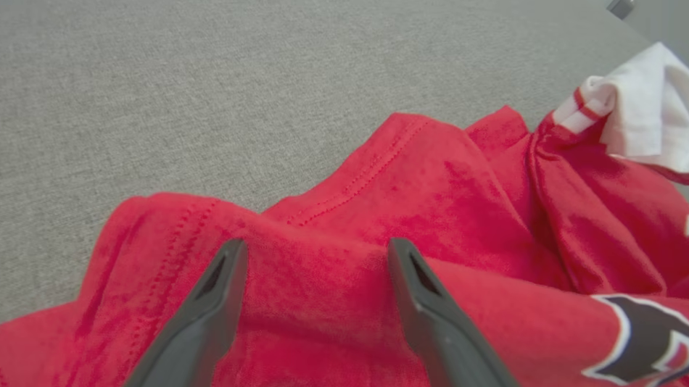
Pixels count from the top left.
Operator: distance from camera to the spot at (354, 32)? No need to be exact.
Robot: Roughly 24 cm from the viewpoint.
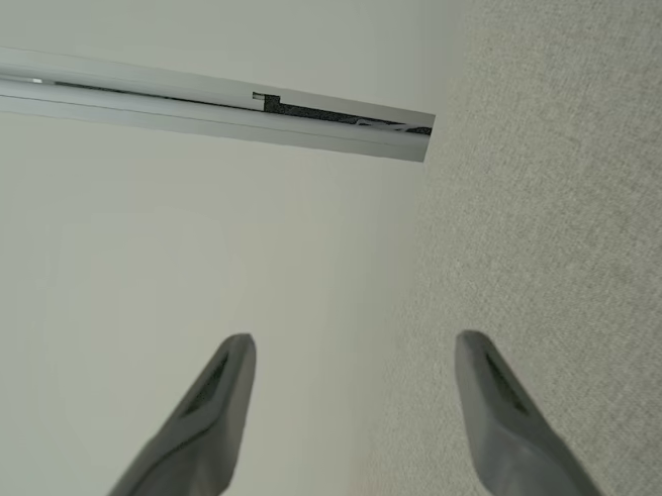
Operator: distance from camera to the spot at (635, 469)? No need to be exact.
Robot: Roughly 14 cm from the viewpoint.
